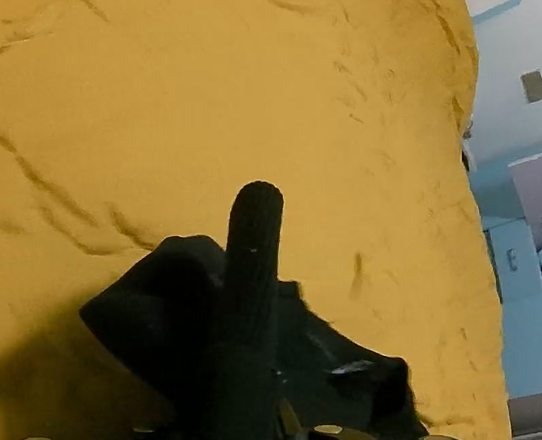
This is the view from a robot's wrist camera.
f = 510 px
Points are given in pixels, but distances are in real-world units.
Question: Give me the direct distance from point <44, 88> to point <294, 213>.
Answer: 21.1 centimeters

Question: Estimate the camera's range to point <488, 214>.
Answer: 221.1 centimeters

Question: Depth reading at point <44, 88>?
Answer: 21.1 centimeters

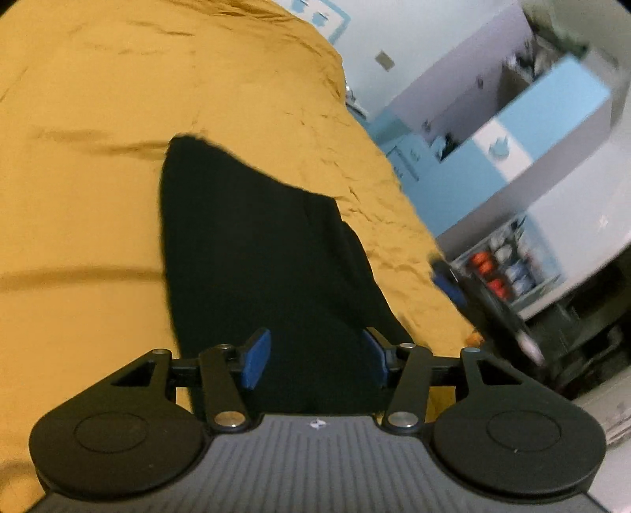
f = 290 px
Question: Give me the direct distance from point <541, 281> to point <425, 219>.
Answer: 90.7 centimeters

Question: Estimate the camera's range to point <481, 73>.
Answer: 154.0 centimeters

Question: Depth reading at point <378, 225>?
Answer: 63.3 centimeters

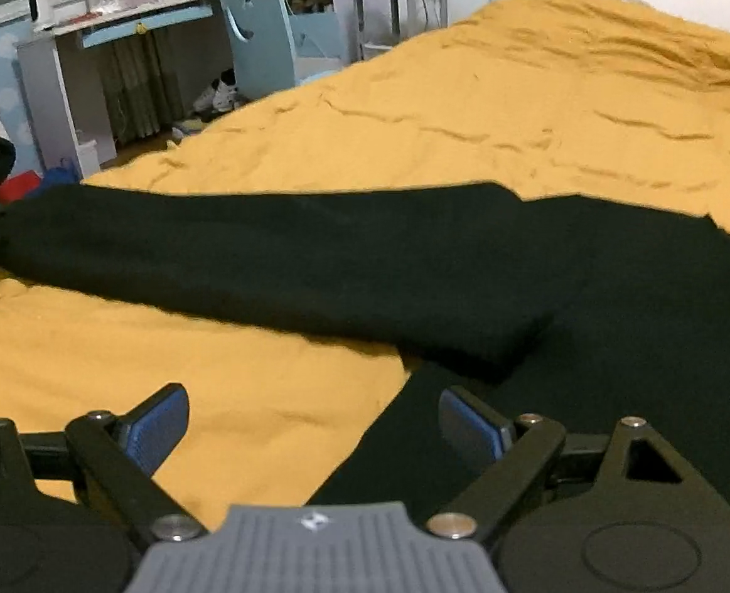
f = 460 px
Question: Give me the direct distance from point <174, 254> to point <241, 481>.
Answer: 20.8 centimeters

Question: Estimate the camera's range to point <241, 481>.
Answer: 20.9 centimeters

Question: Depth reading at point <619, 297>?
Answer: 32.1 centimeters

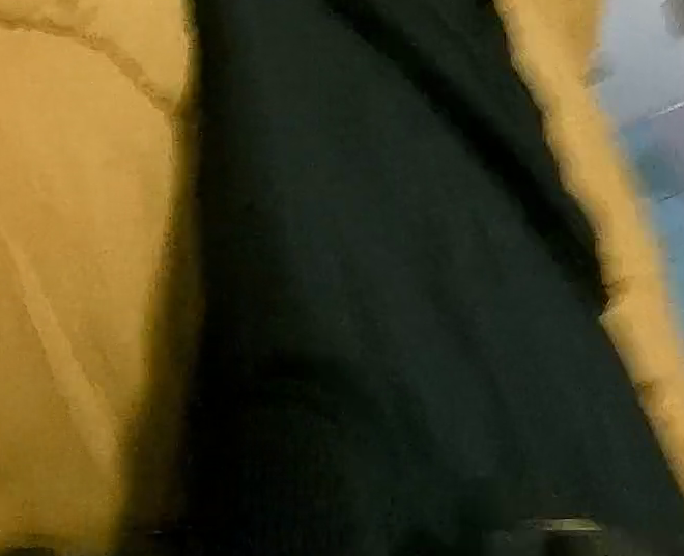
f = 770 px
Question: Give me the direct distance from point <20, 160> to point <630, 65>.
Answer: 260.9 centimeters

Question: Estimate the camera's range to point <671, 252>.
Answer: 224.0 centimeters

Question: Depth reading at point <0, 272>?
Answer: 15.5 centimeters

